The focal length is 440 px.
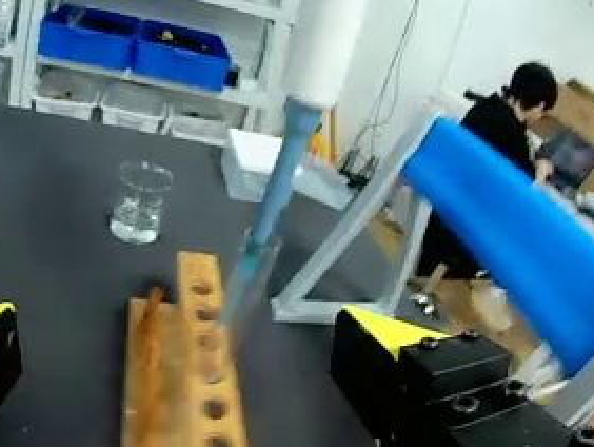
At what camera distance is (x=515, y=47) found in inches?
112.69

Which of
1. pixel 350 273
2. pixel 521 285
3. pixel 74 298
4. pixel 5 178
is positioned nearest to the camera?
pixel 521 285

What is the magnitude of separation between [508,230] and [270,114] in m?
1.899

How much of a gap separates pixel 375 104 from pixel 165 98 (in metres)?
1.345

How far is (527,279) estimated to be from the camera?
282 millimetres

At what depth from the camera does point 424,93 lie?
2.847 metres

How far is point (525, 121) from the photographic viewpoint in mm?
1648

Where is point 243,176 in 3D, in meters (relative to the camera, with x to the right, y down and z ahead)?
(-0.081, -0.072, 0.671)

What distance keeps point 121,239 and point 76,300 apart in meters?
0.122

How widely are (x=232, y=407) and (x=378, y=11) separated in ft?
8.500

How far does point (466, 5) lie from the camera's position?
257.7cm

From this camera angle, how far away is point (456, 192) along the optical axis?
361 mm

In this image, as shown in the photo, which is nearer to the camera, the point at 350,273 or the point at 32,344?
the point at 32,344

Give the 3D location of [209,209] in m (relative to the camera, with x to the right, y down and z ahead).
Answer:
(-0.127, -0.020, 0.638)

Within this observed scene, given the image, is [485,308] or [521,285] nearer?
[521,285]

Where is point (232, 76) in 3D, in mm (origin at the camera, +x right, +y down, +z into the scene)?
(-293, -696, 2027)

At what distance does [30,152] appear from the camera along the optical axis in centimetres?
57.7

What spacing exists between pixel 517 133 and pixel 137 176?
1.547m

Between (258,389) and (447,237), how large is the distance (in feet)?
5.135

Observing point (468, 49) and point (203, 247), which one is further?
point (468, 49)

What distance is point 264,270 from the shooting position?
9.66 inches

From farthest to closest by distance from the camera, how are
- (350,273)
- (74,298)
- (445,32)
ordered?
(445,32) → (350,273) → (74,298)

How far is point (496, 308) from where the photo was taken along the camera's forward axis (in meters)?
1.868
